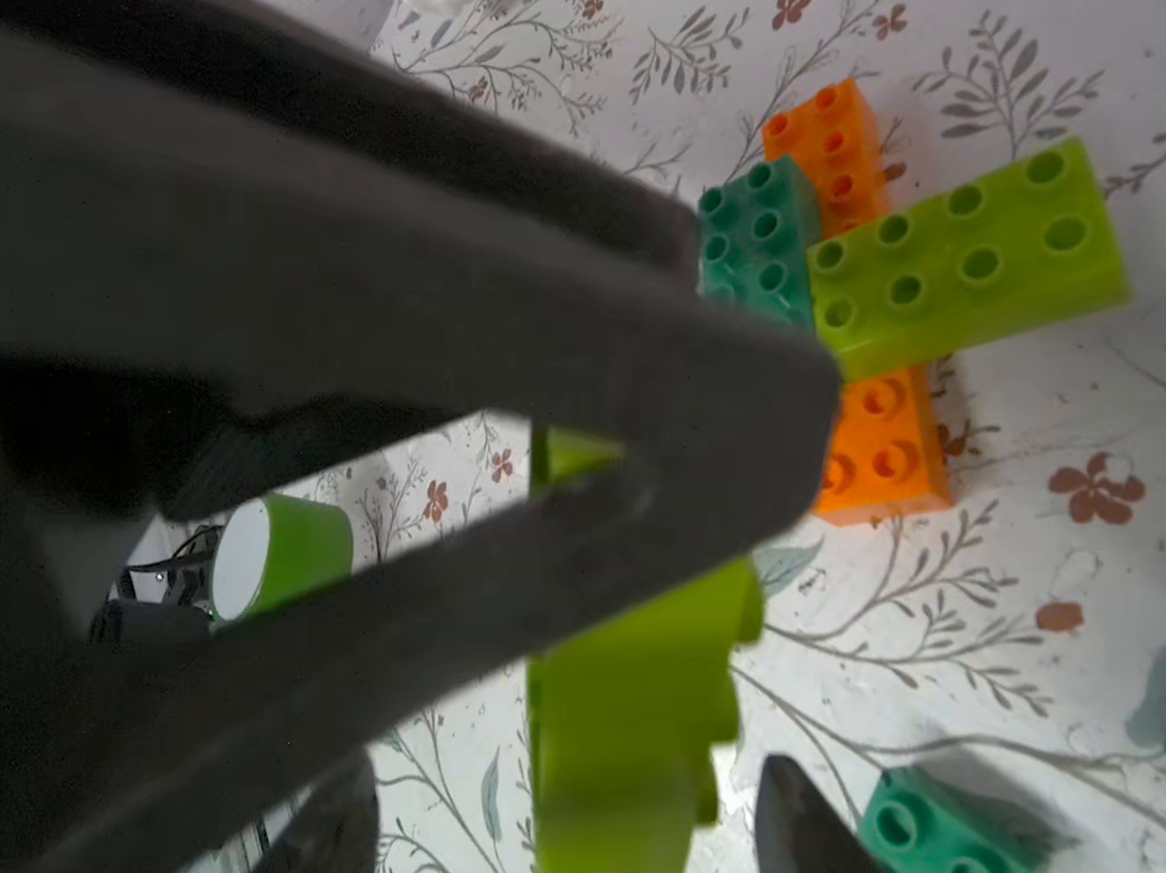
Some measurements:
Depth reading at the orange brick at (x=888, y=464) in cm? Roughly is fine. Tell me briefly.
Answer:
18 centimetres from the camera.
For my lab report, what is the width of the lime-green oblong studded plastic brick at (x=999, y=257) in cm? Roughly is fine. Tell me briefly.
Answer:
Just about 3 centimetres.
